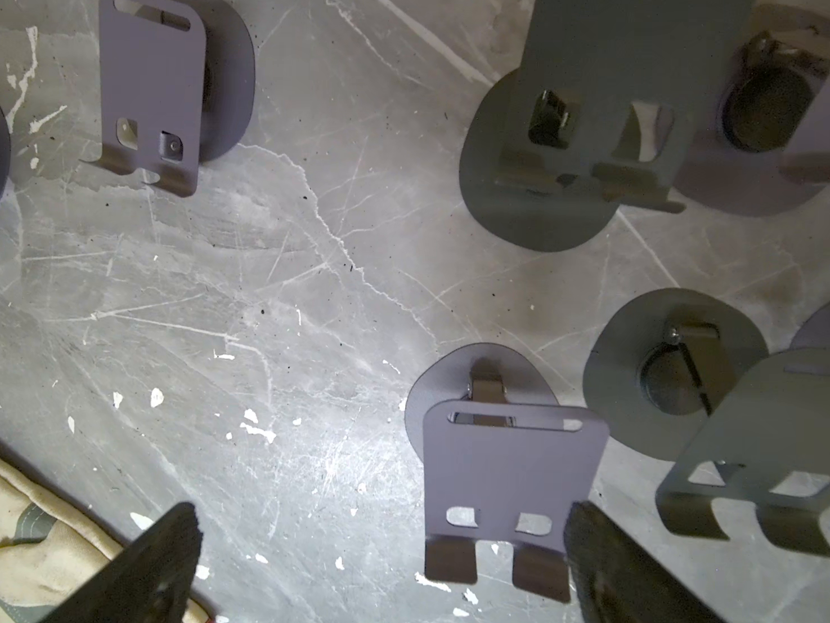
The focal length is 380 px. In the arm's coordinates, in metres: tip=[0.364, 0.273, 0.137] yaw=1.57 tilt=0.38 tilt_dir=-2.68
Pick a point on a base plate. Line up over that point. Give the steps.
Base plate: pixel (546, 222)
Where the gripper would land: (415, 372)
Offset right in the picture ≈ 0.066 m
Offset up in the picture ≈ 0.079 m
Picture right, in the arm's axes = (cos(yaw), sin(yaw)) = (cos(1.57), sin(1.57)) = (0.001, 1.000)
Picture up, in the arm's axes = (-sin(yaw), cos(yaw)) = (-1.000, 0.001)
Move = offset right * picture right + offset up * picture up = 0.066 * (0.001, 1.000) + 0.079 * (-1.000, 0.001) = (-0.079, 0.066) m
Goal = tip + move = (0.364, 0.273) + (-0.079, 0.066) = (0.285, 0.339) m
Distance to move = sqrt((-0.079)^2 + 0.066^2) = 0.103 m
Lined up to begin with (within 0.02 m)? 0.103 >= 0.02, so no
